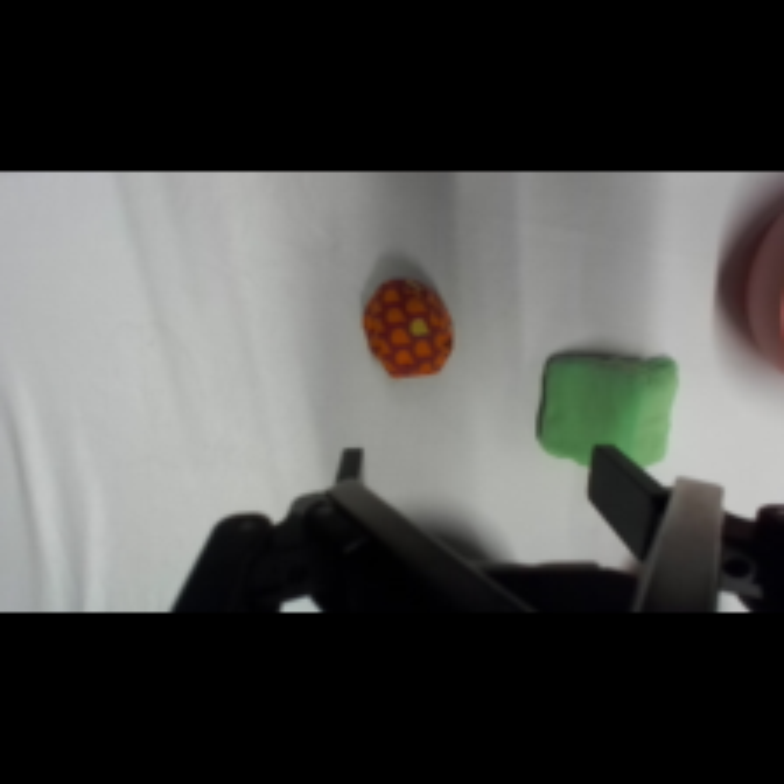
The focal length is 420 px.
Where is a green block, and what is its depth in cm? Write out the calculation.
Position in the image: (589, 400)
Edges: (544, 411), (670, 411)
Size in the image = 670 - 544 = 126 px
Physical size ≈ 9.2 cm
Distance = focal length · physical size / size in the image = 420 · 9.2 / 126 = 30.7 cm
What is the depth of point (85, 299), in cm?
31.8
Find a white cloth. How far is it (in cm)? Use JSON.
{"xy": [180, 355], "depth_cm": 33.0}
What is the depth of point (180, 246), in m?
0.31
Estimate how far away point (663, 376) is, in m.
0.31
